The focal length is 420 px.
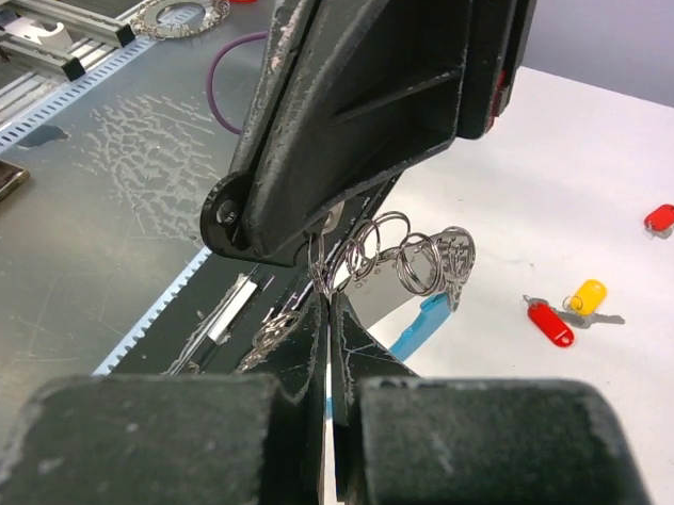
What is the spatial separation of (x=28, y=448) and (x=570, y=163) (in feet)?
1.933

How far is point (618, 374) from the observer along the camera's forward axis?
1.214ft

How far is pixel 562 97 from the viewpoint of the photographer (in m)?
0.587

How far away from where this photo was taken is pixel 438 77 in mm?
120

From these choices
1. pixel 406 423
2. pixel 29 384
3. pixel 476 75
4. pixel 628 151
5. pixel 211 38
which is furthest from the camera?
pixel 211 38

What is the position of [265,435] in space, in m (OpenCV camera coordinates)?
(-0.006, 0.014, 0.032)

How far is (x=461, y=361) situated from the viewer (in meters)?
0.380

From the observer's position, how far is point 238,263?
43.9 cm

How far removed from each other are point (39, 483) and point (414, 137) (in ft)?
0.413

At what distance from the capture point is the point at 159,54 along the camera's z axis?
0.662 metres

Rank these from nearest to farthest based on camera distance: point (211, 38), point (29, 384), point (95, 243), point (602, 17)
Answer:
point (29, 384) < point (95, 243) < point (602, 17) < point (211, 38)

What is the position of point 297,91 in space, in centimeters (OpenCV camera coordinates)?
(-0.9, -3.7, 9.6)

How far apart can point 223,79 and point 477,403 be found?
2.205 feet

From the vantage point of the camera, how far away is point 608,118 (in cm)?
55.8

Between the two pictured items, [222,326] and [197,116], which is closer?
[222,326]

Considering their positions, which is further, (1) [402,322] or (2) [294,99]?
(1) [402,322]

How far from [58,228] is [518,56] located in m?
0.509

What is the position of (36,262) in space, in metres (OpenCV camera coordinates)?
(-0.325, 0.011, 0.445)

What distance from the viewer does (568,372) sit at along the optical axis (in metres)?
0.372

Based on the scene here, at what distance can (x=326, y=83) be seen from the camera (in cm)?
9.5

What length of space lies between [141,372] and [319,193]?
0.340 m

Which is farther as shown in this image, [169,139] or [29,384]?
[169,139]

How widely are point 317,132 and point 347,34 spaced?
0.022 meters
